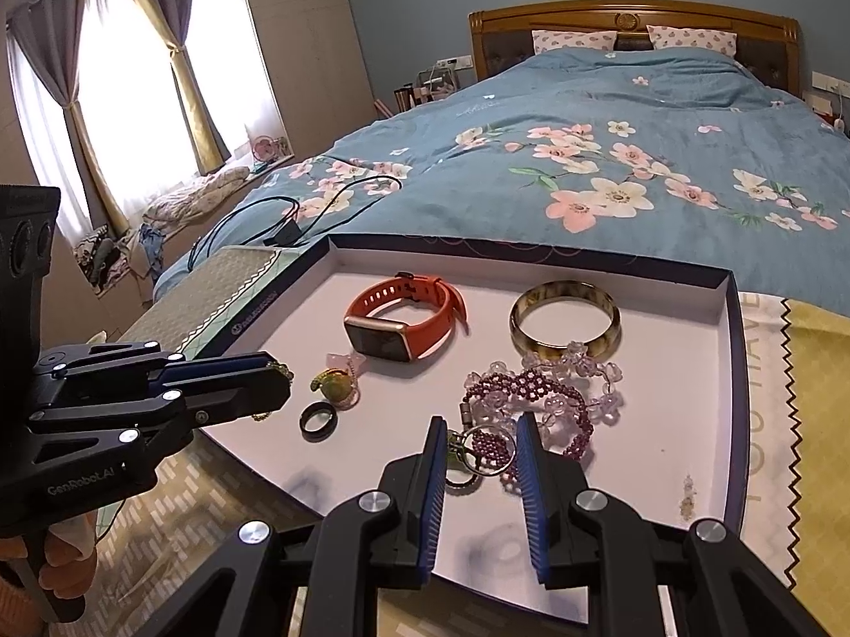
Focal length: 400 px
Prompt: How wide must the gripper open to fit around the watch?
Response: Just about 68mm.

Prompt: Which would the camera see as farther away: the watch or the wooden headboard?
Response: Farther: the wooden headboard

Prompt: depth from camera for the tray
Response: Its depth is about 153mm.

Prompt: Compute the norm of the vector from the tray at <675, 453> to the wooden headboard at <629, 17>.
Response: My estimate is 2182mm.

